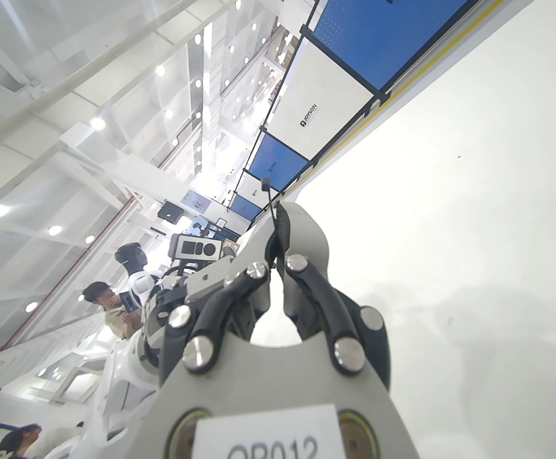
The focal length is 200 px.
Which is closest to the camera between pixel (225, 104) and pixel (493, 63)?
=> pixel (493, 63)
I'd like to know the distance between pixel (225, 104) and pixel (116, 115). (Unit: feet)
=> around 8.7 ft
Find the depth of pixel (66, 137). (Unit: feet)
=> around 8.1 ft
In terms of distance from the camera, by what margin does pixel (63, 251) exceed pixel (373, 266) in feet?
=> around 10.8 ft
